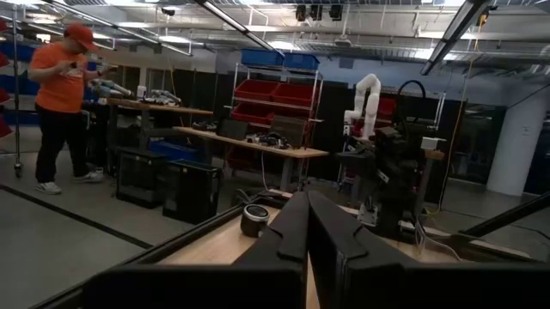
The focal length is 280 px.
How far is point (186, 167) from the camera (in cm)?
253.3
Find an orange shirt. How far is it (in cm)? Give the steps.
Pixel: (60, 97)
Edge pixels: (53, 110), (60, 43)
Apparent size = sqrt((60 - 53)**2 + (110 - 43)**2) = 67 px
Physical size ~ 60.2 cm
Distance = focal length * physical size / apparent size = 280 * 60.2 / 67 = 251.6 cm
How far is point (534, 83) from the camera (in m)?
4.202
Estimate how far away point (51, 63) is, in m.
2.419
